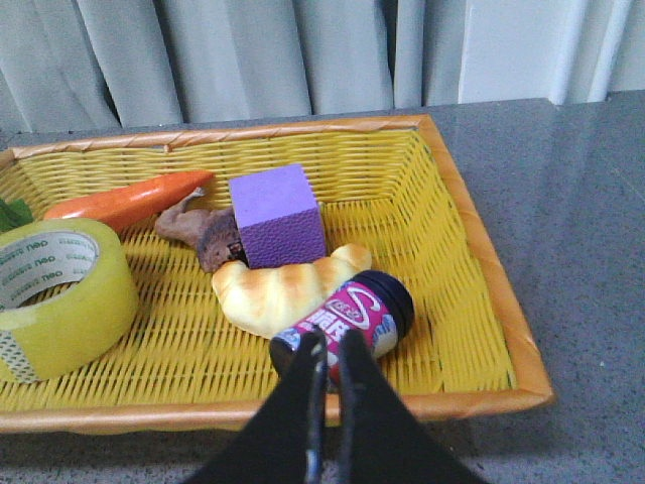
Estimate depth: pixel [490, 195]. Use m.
0.46 meters
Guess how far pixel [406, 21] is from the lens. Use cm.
55 centimeters
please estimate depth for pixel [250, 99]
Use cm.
61 centimeters
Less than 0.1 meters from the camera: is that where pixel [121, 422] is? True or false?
False
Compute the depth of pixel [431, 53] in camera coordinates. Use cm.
59 centimeters
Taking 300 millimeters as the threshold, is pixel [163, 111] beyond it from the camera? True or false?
True
